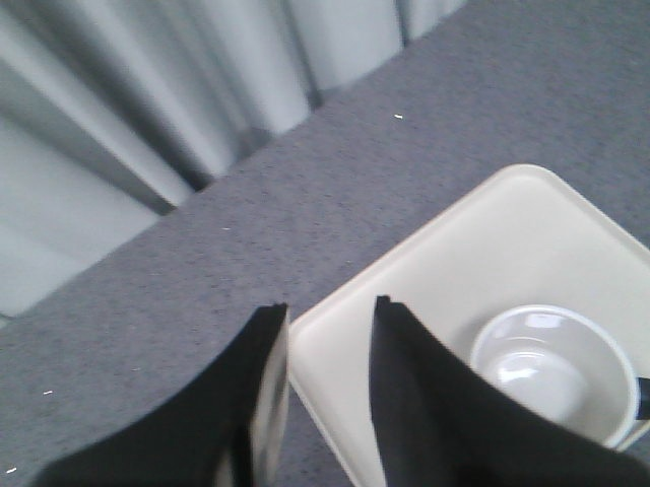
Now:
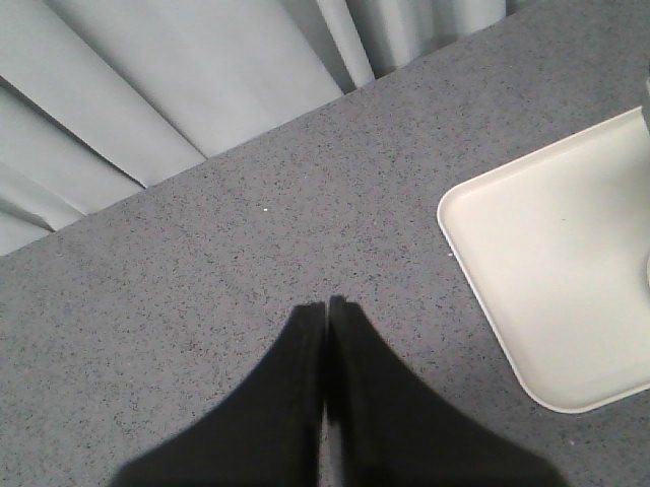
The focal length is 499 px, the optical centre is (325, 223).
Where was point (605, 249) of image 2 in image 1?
hidden
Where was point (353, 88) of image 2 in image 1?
[173, 208]
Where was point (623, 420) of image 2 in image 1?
out of view
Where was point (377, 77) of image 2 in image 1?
[198, 190]
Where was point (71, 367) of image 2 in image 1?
out of view
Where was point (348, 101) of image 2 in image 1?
[167, 227]
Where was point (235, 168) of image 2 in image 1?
[45, 329]
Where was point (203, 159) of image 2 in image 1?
[8, 321]
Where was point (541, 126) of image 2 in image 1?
[368, 237]
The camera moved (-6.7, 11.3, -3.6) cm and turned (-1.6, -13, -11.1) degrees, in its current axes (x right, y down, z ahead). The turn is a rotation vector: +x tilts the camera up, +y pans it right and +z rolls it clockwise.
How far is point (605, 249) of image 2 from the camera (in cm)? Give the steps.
Same point in image 1: hidden, so can't triangulate
Depth ≈ 41.7 cm
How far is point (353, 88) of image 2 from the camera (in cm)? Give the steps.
Same point in image 1: (173, 208)
Lens distortion: small
Corrected for the turn = (173, 208) rotated by (1.6, 13, 11.1) degrees = (297, 178)
Parallax in y = 178 − 88 = 90 px
Pixels from centre = 178 − 223 = -45 px
Depth = (focal length × move down − pixels from centre × move ahead) / parallax = (499 × 11.3 − (-45) × (-3.6)) / 90 = (5638.7 − 162) / 90 = 5476.7 / 90 = 60.9 cm
